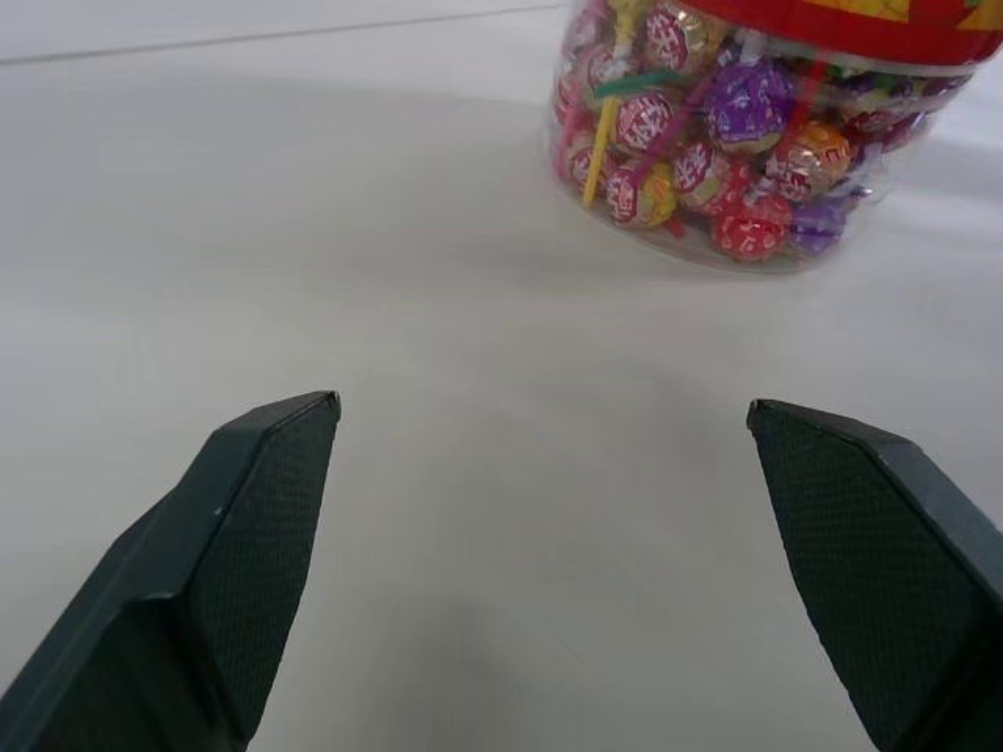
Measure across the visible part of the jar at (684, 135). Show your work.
Actual size ≈ 12.5 cm
Endpoints: (547, 135), (925, 135)
Size in pixels = 925 - 547 = 378 px
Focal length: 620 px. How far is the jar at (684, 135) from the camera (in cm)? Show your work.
Depth = focal length * actual size / size in pixels = 620 * 12.5 / 378 = 20.5 cm
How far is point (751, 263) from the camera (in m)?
0.22
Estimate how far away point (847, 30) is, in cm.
16.3
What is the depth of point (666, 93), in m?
0.19
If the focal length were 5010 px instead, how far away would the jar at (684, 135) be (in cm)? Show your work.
Depth = focal length * actual size / size in pixels = 5010 * 12.5 / 378 = 165.7 cm
